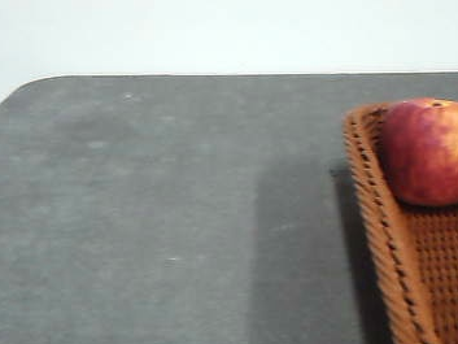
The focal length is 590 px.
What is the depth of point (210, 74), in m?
0.716
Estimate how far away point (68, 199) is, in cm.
44.9
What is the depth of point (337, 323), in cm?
32.2
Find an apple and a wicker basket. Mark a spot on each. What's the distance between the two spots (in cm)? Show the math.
Apple: pixel (435, 149), depth ≈ 36.6 cm
Wicker basket: pixel (454, 266), depth ≈ 35.0 cm
Offset in the image plane ≈ 7.2 cm
Depth offset = 36.6 - 35.0 = 1.6 cm
Distance = sqrt(offset in the image plane^2 + depth offset^2) = sqrt(7.2^2 + 1.6^2) = 7.4 cm
